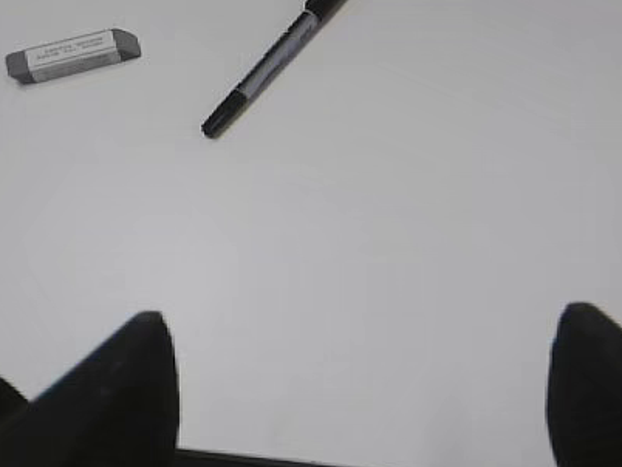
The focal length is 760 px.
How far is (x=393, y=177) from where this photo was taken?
1.217 ft

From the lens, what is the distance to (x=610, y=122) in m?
0.38

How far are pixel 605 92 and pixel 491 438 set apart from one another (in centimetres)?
19.3

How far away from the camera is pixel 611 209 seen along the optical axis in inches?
14.13

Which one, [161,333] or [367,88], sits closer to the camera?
[161,333]

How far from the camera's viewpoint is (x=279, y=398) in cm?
32.8

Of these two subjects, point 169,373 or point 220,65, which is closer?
point 169,373

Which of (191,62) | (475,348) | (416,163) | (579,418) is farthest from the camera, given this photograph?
(191,62)

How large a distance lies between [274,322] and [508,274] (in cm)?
10.9

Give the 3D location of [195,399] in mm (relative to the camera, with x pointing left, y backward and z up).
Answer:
(48, -330, -70)

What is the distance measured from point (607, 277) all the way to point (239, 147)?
7.41 inches

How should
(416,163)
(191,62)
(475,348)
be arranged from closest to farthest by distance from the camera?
(475,348) → (416,163) → (191,62)

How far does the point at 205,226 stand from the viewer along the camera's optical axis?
36.4 cm

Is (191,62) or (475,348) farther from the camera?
(191,62)

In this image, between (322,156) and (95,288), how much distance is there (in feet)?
0.40

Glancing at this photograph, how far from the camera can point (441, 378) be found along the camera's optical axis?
0.33 meters

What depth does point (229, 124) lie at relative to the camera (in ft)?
1.27

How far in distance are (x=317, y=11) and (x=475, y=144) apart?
0.11 metres

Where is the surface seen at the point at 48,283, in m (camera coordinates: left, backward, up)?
(0.117, -0.355, -0.022)

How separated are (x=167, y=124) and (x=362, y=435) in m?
0.18

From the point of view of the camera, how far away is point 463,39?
0.41 metres

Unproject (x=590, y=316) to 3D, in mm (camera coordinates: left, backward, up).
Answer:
(-42, -111, -12)

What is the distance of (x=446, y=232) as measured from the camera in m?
0.36
